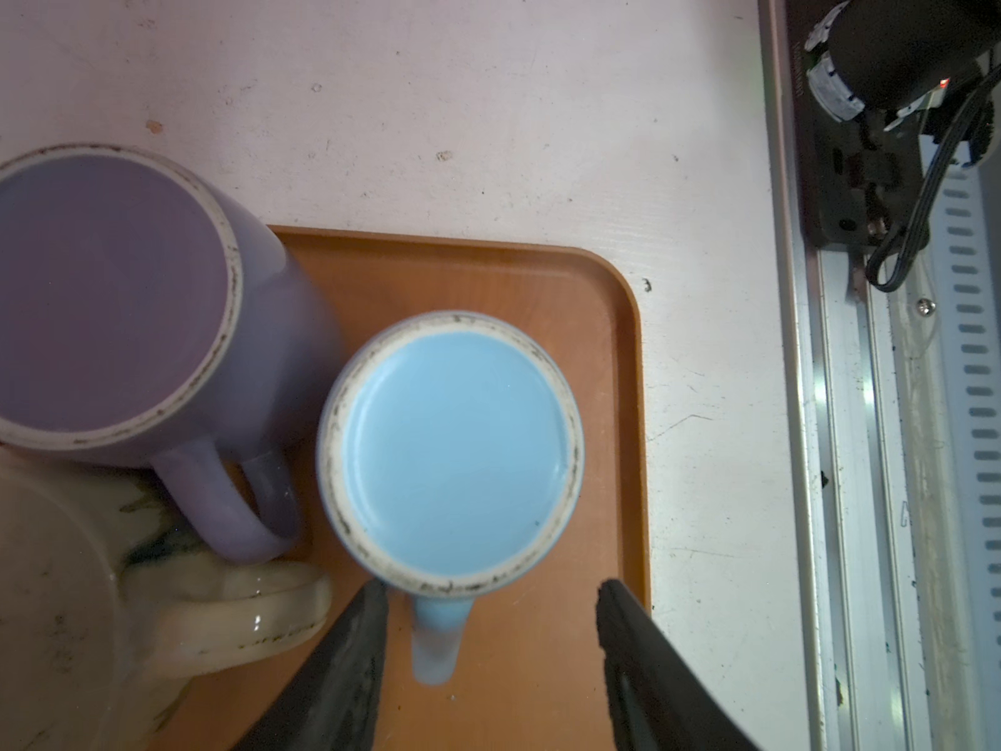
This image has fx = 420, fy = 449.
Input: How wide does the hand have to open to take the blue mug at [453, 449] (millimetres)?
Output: Approx. 57 mm
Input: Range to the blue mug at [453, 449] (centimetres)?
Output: Approx. 9.3 cm
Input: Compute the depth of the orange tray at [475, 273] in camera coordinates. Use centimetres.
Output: Approx. 20.3 cm
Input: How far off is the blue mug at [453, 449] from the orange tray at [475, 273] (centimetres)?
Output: Approx. 12.5 cm
